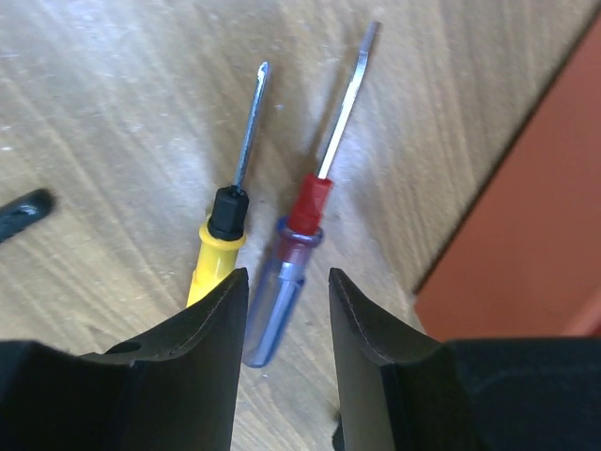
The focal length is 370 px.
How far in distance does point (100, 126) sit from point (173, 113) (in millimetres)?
27

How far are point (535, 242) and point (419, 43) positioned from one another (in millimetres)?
83

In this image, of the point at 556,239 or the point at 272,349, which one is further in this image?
the point at 272,349

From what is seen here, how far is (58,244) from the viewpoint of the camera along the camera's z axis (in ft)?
0.516

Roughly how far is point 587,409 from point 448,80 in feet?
0.445

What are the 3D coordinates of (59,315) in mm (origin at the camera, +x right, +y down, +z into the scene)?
(-118, 42, 176)

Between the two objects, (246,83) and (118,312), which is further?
(118,312)

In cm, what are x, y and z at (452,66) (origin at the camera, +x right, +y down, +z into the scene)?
(5.6, -6.1, 13.8)

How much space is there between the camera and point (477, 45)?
136 mm

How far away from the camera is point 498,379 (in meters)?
0.032

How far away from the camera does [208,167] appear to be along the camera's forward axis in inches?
5.82

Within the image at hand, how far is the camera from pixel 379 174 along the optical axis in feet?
0.516

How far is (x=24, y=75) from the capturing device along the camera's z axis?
0.409 feet

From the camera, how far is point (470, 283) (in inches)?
6.04

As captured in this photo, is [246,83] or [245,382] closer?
[246,83]

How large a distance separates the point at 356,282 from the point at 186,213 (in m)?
0.088

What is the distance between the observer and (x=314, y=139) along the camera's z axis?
5.77 inches

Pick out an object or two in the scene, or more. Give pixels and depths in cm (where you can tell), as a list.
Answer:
- clear blue-handled screwdriver (309, 209)
- yellow-handled screwdriver (218, 255): 14.9 cm
